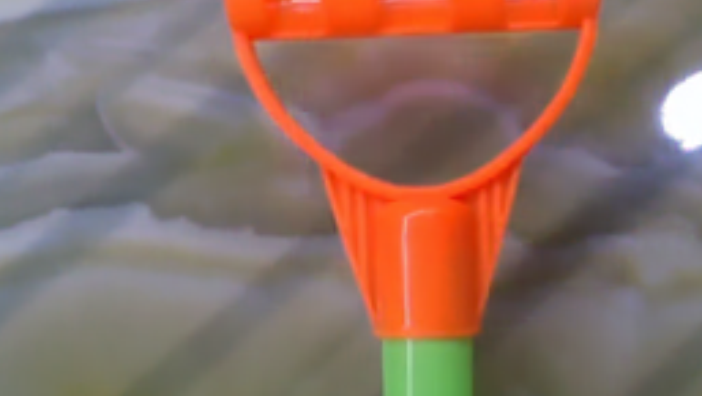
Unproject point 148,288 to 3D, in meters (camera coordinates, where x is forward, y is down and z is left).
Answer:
(0.291, 0.021, 0.047)

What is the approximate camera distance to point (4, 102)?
295mm

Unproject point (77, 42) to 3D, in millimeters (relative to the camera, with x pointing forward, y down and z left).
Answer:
(297, -36, 63)

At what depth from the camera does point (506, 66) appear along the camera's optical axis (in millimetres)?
298

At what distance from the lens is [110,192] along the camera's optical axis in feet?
0.963

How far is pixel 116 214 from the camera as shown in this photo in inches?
11.54

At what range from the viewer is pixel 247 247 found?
0.293 m

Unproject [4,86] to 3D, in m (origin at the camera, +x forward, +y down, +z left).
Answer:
(0.296, -0.025, 0.080)

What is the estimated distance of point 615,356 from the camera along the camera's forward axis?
29.1cm

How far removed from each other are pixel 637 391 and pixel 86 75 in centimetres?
15.0

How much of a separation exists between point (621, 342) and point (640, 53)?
7.1 cm

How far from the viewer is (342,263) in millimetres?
292

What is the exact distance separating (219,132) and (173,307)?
4.2cm

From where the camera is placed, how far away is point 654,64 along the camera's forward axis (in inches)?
11.76

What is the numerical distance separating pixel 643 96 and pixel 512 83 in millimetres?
32

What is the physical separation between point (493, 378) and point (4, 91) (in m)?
0.132

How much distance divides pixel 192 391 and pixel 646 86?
0.430ft

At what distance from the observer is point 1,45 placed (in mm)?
297
